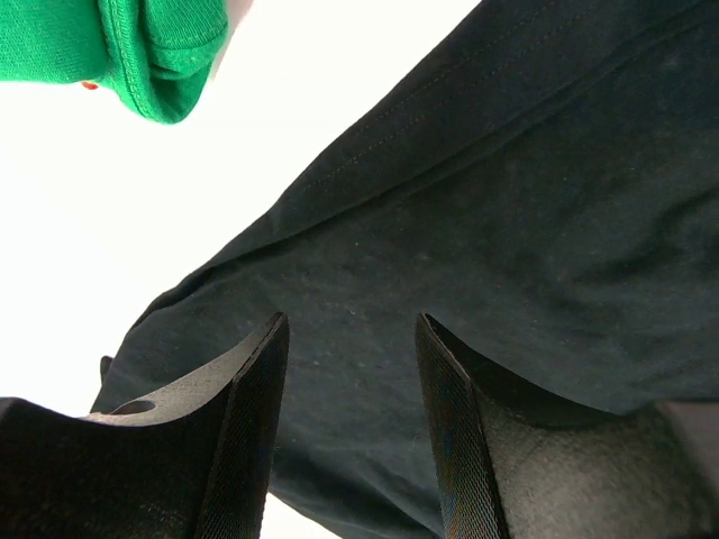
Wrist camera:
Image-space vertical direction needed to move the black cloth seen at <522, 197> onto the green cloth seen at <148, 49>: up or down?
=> up
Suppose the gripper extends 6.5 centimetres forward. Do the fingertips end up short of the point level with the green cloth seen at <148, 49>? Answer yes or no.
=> no
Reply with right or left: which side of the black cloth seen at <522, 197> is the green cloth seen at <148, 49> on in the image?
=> left
